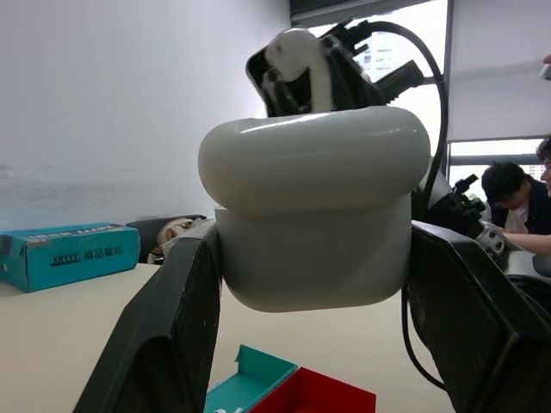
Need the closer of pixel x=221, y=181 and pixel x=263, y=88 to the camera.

pixel x=221, y=181

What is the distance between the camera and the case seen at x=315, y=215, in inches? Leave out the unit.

3.2

